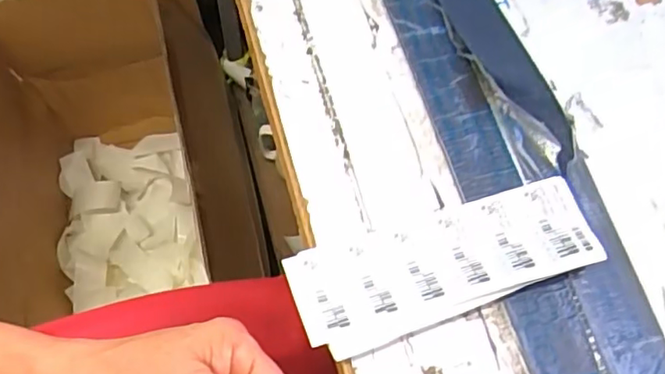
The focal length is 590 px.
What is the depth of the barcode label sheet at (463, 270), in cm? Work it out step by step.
Endpoints: (300, 316), (581, 210)
True size ≈ 16.1 cm
Apparent size = √((581 - 300)² + (316 - 210)²) = 300 px
Depth = focal length · true size / apparent size = 590 · 16.1 / 300 = 31.7 cm
